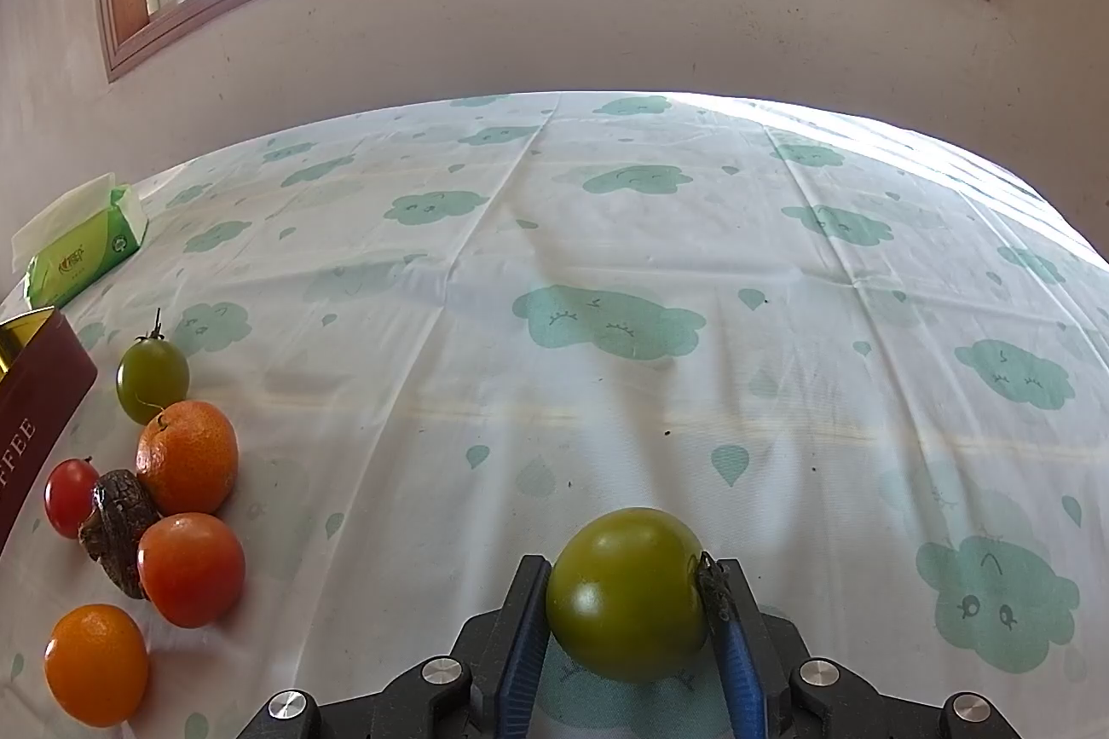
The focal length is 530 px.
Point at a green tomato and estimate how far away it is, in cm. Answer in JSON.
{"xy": [622, 603], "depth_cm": 9.6}
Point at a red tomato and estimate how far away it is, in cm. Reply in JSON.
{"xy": [191, 561], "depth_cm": 9.9}
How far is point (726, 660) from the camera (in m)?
0.09
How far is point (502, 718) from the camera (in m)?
0.07
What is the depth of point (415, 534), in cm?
13.6
